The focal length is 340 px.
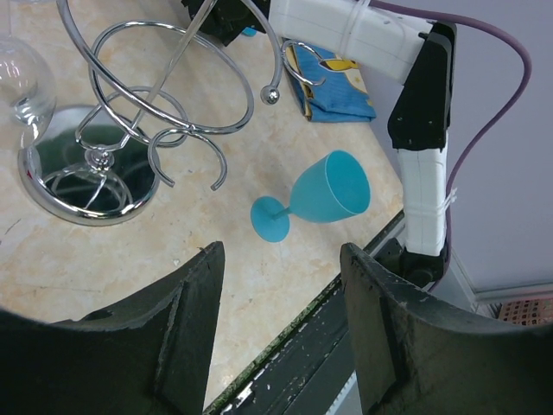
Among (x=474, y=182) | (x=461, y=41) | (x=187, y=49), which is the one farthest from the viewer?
(x=474, y=182)

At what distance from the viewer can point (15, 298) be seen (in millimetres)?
316

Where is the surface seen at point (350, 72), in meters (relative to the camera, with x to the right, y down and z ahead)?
(0.165, -0.323, 0.799)

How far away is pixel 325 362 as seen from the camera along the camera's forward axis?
1.670ft

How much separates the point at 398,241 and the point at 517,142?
12.45 inches

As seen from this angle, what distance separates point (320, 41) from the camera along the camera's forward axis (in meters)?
0.400

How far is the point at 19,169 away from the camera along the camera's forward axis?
0.347 m

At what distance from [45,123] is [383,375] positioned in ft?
1.090

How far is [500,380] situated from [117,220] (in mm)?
407

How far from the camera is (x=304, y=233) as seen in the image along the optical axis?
1.888ft

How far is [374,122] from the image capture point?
829 millimetres

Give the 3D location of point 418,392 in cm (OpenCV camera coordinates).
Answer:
(2.8, 3.7, 6.7)

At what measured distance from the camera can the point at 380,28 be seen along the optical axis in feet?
1.209

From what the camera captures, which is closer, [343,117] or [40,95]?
[40,95]

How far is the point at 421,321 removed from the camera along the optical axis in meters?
0.066

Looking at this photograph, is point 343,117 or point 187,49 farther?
point 343,117

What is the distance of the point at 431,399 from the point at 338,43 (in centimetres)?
40.5

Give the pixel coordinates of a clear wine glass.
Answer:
(19, 79)
